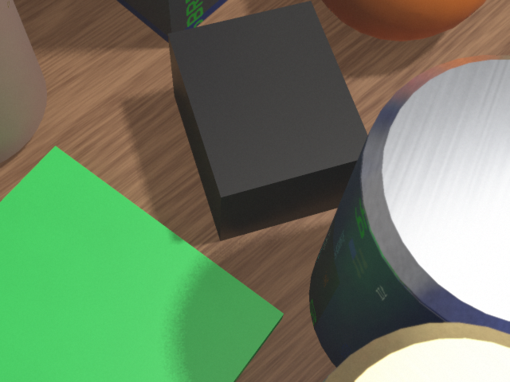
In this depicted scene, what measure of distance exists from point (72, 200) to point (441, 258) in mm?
154

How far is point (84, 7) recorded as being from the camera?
1.016ft

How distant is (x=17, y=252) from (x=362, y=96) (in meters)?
0.149

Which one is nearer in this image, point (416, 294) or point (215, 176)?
point (416, 294)

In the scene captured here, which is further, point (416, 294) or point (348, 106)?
point (348, 106)

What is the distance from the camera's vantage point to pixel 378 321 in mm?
185

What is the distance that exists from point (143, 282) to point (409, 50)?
15.0cm

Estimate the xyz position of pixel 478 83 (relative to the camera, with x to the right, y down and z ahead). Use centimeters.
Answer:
(5.4, -2.6, 17.4)

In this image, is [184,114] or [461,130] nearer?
[461,130]

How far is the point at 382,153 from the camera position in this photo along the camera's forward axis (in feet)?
0.542

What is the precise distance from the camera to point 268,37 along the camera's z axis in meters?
0.257

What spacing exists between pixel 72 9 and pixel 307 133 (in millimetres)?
130

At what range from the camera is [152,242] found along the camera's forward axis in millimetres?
261

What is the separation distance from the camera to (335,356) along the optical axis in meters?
0.243

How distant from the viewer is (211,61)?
0.826 feet

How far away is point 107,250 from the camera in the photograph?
0.848 feet

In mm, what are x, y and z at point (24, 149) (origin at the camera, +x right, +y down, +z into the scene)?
(-90, -16, 282)

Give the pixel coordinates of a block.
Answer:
(265, 117)
